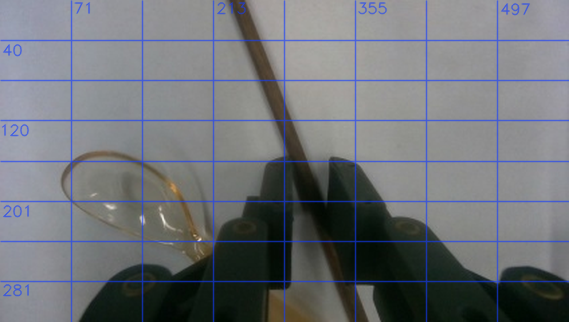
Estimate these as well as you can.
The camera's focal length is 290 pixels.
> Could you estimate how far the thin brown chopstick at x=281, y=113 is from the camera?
108 millimetres.
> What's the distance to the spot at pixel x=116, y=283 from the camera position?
54 millimetres.
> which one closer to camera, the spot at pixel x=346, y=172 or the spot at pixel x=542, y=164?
The spot at pixel x=346, y=172.
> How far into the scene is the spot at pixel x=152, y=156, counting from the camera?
107 millimetres.
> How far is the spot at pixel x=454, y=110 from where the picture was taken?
112 millimetres.
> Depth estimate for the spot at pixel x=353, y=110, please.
110 millimetres.
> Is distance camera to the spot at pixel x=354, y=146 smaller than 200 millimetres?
Yes.
